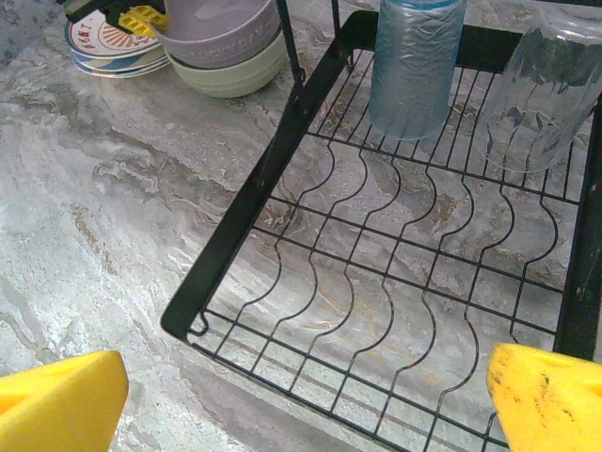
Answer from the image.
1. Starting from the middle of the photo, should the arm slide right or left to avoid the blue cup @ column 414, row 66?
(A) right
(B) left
B
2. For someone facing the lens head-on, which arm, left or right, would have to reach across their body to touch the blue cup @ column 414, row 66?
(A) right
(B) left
A
